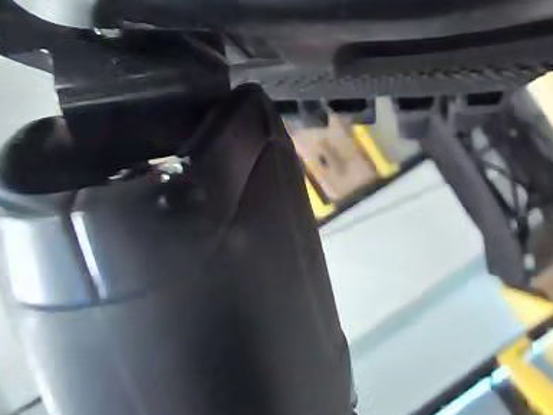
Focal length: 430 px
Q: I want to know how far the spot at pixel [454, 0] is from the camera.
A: 55 millimetres
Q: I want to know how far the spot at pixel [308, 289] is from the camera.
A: 78 millimetres
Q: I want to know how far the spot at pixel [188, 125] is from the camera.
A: 64 millimetres
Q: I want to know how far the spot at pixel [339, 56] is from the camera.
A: 67 millimetres
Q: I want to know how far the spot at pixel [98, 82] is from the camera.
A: 65 millimetres
